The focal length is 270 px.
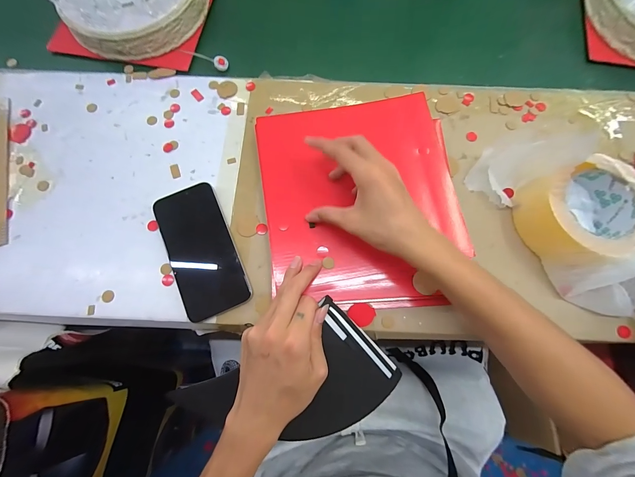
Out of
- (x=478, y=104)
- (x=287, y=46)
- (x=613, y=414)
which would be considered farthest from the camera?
(x=287, y=46)

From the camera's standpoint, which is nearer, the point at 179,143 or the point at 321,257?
the point at 321,257

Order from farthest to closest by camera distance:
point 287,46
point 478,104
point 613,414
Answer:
1. point 287,46
2. point 478,104
3. point 613,414

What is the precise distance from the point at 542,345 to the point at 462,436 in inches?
11.27

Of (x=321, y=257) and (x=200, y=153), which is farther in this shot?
(x=200, y=153)

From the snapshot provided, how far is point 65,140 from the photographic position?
1.223 ft

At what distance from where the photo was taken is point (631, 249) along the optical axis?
0.871 ft

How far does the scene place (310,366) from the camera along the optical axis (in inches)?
9.53

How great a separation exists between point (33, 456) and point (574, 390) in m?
0.53

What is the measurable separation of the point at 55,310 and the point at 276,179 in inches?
11.69

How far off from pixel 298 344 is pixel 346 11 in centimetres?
63.5

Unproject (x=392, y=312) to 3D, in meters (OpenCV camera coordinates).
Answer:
(0.085, 0.083, 0.307)

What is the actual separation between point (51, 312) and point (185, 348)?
82.2cm

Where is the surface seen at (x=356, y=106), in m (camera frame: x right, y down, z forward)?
(0.052, -0.175, 0.361)

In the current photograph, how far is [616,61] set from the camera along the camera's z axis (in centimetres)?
42.2

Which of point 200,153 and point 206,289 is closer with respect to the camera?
point 206,289

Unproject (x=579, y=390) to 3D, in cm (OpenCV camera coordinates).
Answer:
(20.7, 12.0, 21.5)

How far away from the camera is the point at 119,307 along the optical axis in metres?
0.32

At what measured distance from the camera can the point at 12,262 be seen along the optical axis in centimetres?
32.8

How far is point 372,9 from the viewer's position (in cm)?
54.8

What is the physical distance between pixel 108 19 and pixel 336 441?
2.251 feet

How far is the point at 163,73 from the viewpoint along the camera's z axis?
39.5 cm

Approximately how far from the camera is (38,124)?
0.38 metres
